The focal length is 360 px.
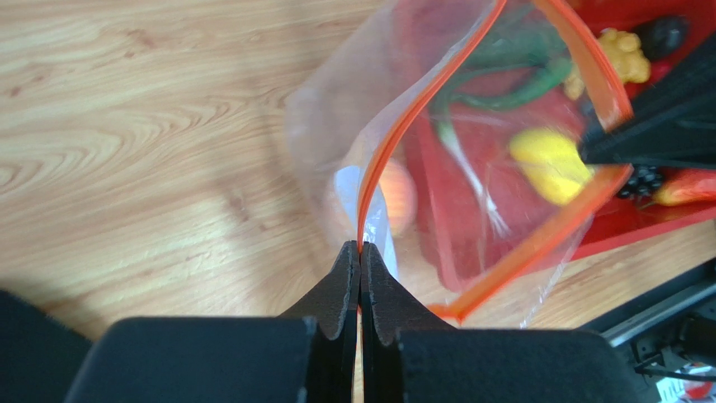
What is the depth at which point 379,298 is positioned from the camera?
0.09m

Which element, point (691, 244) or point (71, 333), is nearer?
point (71, 333)

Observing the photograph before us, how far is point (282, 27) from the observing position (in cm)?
37.5

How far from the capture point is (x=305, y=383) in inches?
1.28

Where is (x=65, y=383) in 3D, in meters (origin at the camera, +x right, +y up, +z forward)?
(-0.246, -0.147, 0.297)

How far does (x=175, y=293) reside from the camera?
0.35 m

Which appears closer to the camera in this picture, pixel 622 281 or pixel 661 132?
pixel 661 132

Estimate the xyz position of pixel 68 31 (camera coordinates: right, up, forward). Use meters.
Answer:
(-0.266, 0.156, 0.324)

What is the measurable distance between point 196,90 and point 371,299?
34.1cm

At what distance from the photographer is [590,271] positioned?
0.48 meters

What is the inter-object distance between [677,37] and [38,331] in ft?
2.45

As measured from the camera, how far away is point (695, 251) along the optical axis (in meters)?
0.54

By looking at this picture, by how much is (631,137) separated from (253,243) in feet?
1.04

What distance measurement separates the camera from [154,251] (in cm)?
34.3

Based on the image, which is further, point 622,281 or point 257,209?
point 622,281

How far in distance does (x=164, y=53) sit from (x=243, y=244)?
199 mm

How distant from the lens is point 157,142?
34.4 centimetres
